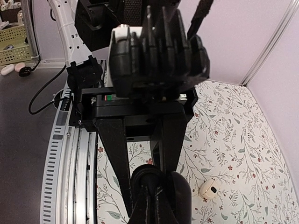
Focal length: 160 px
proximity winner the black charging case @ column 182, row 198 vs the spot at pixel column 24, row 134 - The black charging case @ column 182, row 198
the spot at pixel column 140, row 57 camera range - 4.5 cm
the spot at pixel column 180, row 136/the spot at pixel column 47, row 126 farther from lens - The spot at pixel column 47, row 126
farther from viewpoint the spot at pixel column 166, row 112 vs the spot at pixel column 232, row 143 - The spot at pixel column 232, row 143
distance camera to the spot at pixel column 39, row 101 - 42.1 cm
